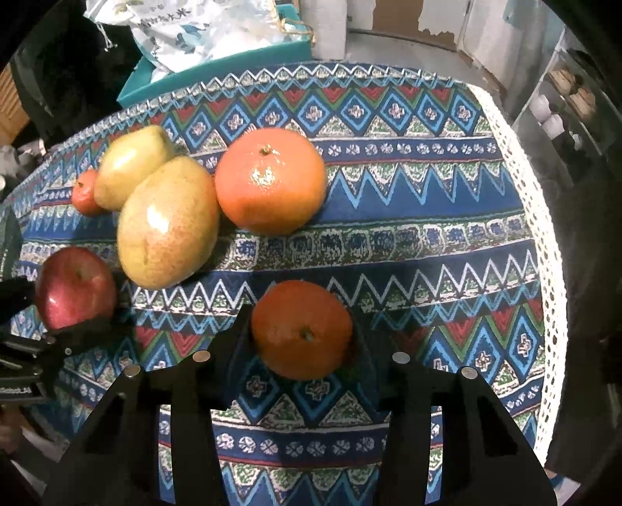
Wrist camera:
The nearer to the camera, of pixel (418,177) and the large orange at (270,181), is the large orange at (270,181).
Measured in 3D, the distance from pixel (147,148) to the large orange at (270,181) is 10.6 centimetres.
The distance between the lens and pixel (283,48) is 26.4 centimetres.
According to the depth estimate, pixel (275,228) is 13.1 centimetres from the camera.
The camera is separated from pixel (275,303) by 9.6 centimetres.
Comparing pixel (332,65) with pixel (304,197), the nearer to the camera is pixel (304,197).
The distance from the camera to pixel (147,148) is 13.5 centimetres.
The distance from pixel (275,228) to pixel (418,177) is 11.4 centimetres.
